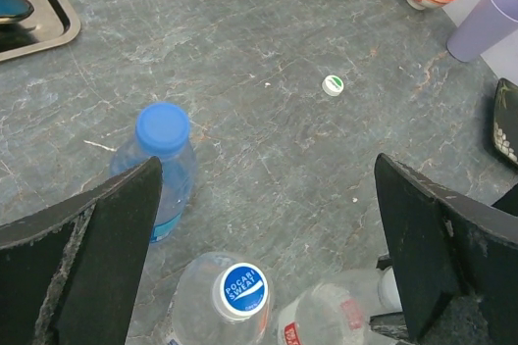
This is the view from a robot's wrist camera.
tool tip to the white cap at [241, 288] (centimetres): 10.9
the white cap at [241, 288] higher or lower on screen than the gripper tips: lower
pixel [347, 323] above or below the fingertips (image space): below
